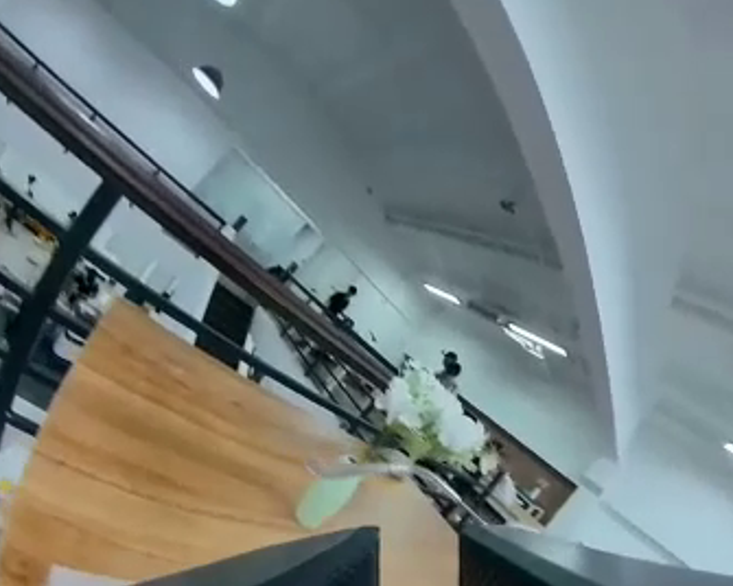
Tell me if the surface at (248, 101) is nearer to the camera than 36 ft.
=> Yes.
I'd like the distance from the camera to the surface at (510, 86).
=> 3.9 ft.
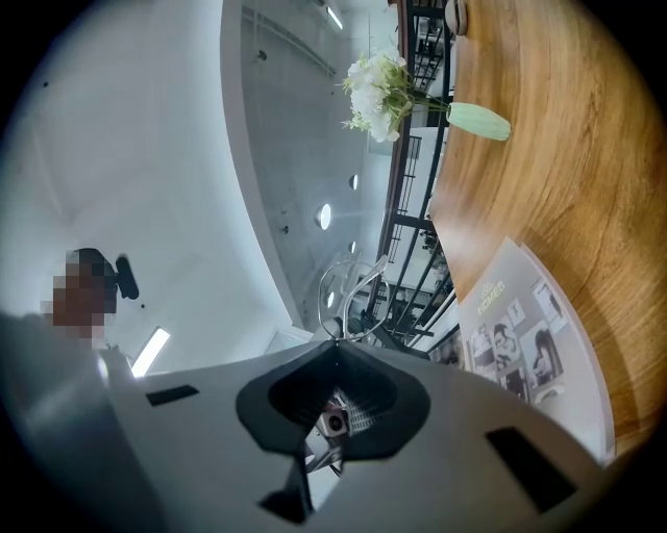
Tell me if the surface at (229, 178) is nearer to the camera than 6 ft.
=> Yes.
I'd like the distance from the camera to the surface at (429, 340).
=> 6.0 ft.
